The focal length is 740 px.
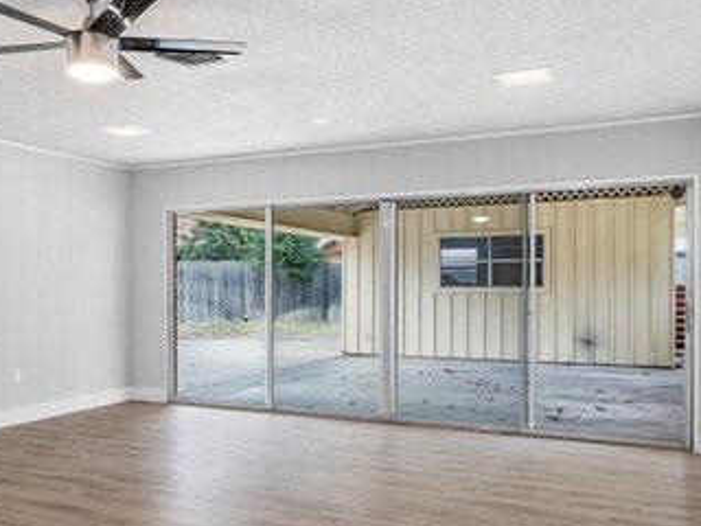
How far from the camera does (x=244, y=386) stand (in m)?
9.20

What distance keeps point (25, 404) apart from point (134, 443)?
68.2 inches

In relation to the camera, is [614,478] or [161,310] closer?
[614,478]

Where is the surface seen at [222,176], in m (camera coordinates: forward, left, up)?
(8.19, 1.44, 0.96)

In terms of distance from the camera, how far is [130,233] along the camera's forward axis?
8.60 meters

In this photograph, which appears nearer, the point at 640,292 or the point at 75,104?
the point at 75,104

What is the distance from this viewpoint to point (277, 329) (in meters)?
8.09

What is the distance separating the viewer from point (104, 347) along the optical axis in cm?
816

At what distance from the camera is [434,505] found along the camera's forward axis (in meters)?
4.43

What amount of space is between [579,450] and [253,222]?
4.29m

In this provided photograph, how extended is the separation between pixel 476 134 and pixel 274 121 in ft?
6.26

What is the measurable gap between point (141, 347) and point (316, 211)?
260 cm

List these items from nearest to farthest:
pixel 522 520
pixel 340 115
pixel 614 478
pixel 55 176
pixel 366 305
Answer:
pixel 522 520 → pixel 614 478 → pixel 340 115 → pixel 55 176 → pixel 366 305

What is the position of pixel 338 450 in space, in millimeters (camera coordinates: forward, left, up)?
(5942, 110, -1519)

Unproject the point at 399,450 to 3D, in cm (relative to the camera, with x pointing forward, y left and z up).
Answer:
(596, -38, -151)

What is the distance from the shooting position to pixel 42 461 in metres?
5.44

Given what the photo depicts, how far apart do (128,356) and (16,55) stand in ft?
15.6

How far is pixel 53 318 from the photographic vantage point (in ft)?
24.6

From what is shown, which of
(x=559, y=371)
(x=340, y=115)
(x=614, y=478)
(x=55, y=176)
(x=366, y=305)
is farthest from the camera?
(x=559, y=371)

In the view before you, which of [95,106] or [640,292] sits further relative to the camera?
[640,292]

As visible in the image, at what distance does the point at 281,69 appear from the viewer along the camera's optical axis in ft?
15.9

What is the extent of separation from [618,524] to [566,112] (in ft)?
11.1

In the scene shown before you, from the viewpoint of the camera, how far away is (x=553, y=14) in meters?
4.00
